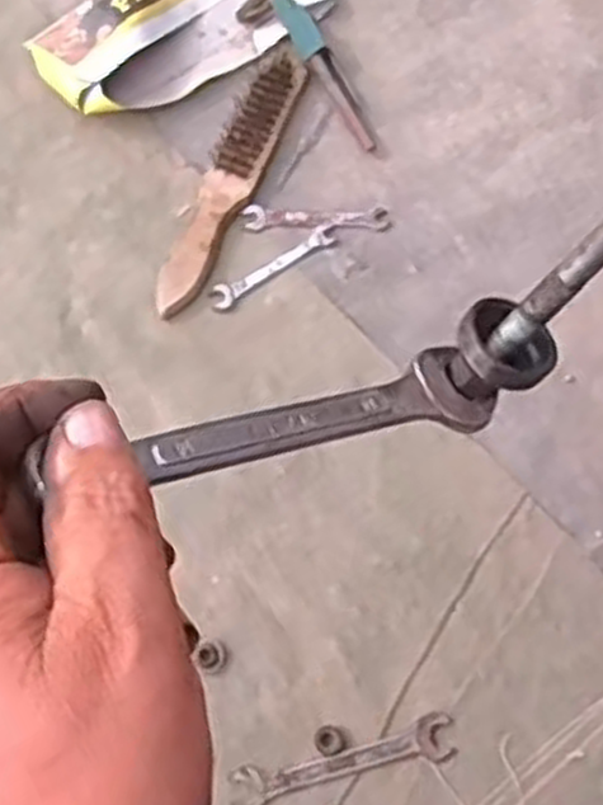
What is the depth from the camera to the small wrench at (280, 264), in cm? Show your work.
Edges: (210, 305), (336, 233)
Physical size across the view ≈ 12.1 cm
Size in pixels = √((336 - 210)² + (305 - 233)²) = 145 px
Focal length ≈ 1020 px
Depth = focal length · physical size / size in pixels = 1020 · 12.1 / 145 = 85.1 cm
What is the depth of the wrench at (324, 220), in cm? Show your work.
Edges: (241, 217), (390, 218)
Physical size across the view ≈ 12.7 cm
Size in pixels = √((390 - 241)² + (218 - 217)²) = 149 px
Depth = focal length · physical size / size in pixels = 1020 · 12.7 / 149 = 86.9 cm
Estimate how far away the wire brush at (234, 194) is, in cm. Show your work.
Edges: (292, 51), (163, 320)
Physical size across the view ≈ 25.4 cm
Size in pixels = √((292 - 163)² + (320 - 51)²) = 298 px
Depth = focal length · physical size / size in pixels = 1020 · 25.4 / 298 = 86.9 cm
